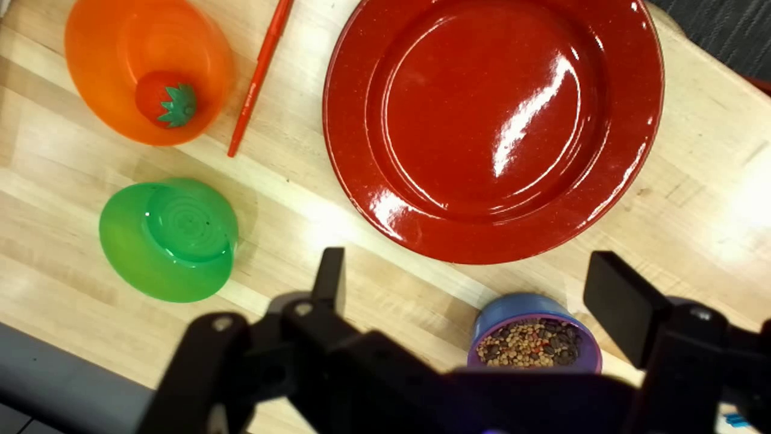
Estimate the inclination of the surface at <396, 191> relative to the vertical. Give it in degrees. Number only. 57
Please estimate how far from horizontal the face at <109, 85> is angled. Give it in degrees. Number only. 61
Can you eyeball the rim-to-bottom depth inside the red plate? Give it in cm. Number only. 2
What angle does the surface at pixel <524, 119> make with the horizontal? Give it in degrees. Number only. 0
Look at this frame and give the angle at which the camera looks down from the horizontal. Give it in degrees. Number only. 66
